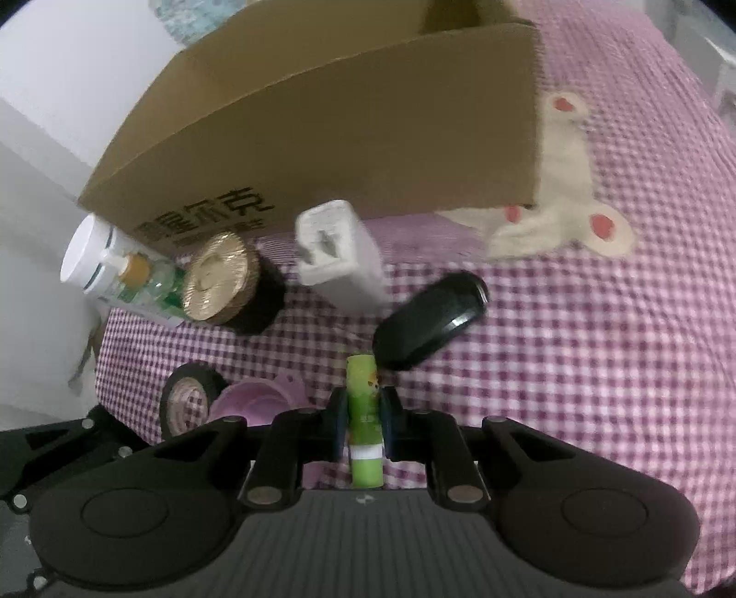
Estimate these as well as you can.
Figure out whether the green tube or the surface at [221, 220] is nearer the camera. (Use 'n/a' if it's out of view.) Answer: the green tube
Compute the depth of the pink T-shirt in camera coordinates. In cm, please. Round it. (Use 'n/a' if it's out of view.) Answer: n/a
